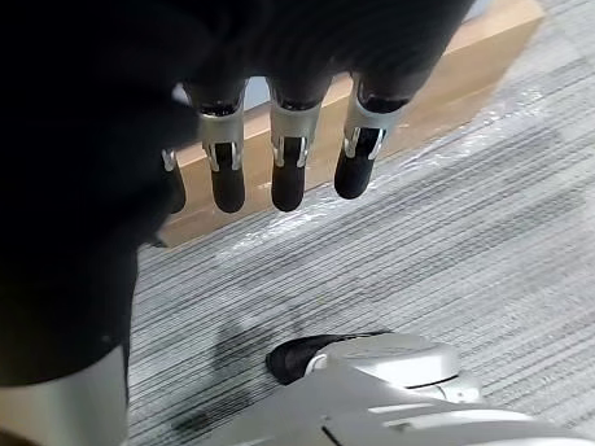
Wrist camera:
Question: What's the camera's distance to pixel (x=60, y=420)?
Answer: 6.2 cm.

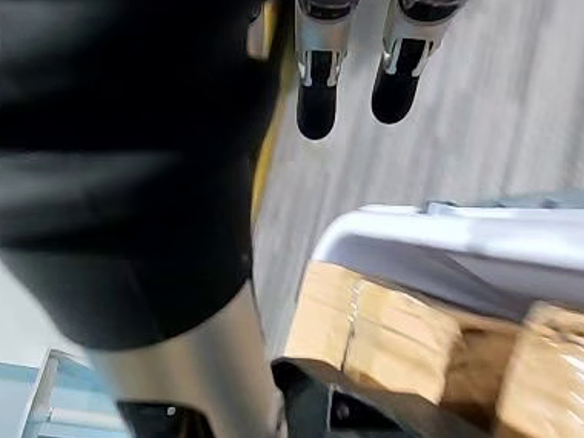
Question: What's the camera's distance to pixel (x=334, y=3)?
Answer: 11.3 cm.

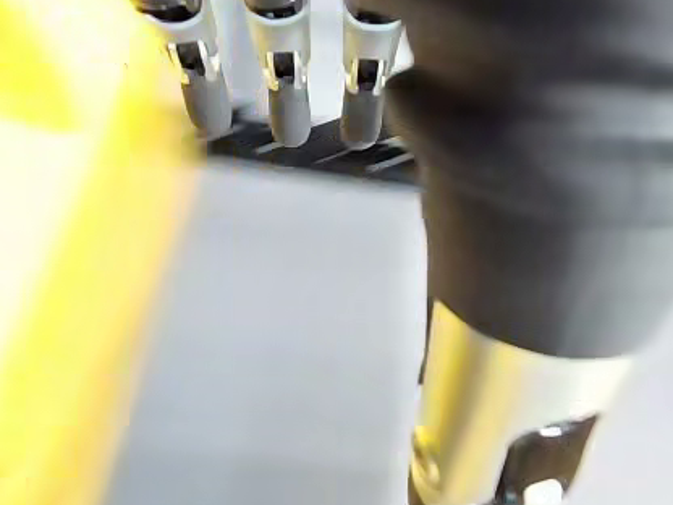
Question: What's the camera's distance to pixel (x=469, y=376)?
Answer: 8.7 cm.

